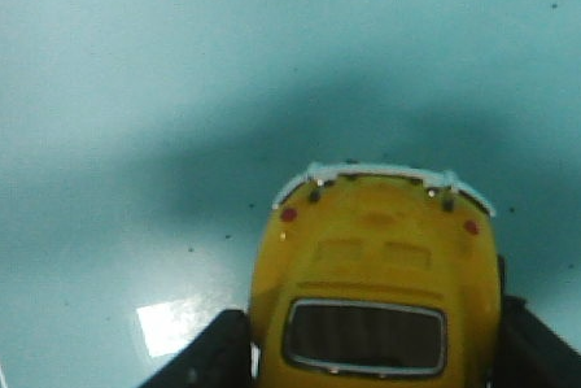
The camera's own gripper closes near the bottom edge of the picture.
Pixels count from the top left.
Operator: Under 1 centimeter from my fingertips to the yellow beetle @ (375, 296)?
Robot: No.
